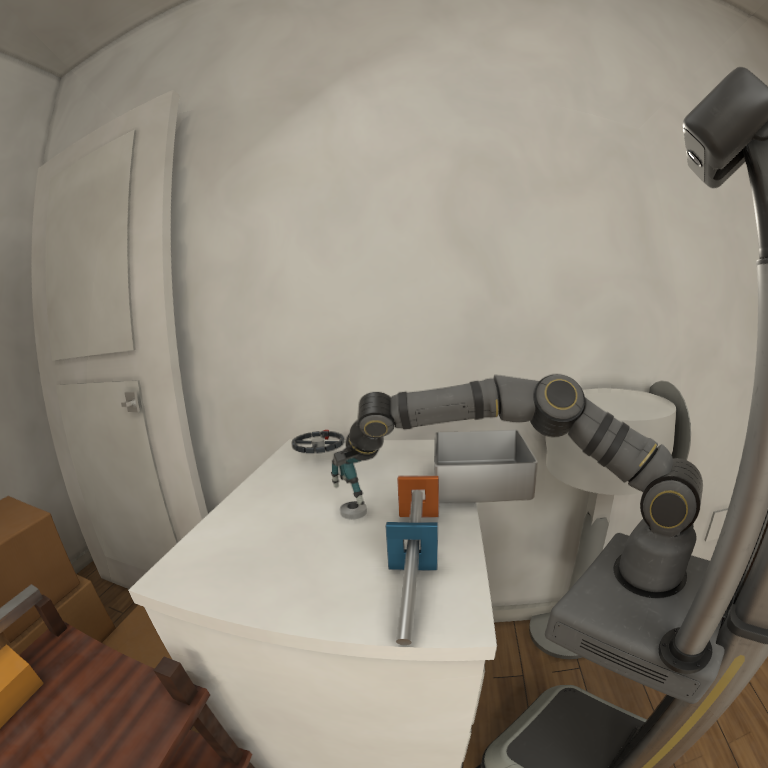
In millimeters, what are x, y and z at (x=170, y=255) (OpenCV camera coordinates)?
(-792, -476, 1192)

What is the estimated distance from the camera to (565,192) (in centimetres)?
108.1

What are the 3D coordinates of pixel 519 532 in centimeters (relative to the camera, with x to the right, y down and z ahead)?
(53.5, 58.6, 134.9)

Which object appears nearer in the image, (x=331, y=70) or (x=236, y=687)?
(x=236, y=687)

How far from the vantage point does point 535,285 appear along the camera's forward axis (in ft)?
3.821

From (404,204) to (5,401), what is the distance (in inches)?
86.64

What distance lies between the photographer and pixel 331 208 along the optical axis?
1205 millimetres

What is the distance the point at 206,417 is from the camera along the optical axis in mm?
1436

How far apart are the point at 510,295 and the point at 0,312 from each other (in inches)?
96.78

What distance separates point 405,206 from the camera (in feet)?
3.844

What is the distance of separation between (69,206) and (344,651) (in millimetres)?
1938

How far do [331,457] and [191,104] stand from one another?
5.198 ft

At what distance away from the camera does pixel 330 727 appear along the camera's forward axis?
1.609 feet

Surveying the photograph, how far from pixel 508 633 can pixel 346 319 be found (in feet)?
4.838

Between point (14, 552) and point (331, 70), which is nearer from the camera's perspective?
point (14, 552)

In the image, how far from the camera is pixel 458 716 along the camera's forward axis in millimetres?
440

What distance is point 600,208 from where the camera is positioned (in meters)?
1.071

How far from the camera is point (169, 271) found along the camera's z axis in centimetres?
119.5

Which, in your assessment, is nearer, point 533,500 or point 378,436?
point 378,436

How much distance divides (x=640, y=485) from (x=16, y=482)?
256.9 centimetres

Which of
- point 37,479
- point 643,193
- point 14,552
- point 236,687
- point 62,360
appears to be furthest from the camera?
point 37,479

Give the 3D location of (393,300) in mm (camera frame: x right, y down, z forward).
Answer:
(32, -279, 1242)

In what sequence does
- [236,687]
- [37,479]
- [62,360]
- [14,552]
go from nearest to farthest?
[236,687], [14,552], [62,360], [37,479]
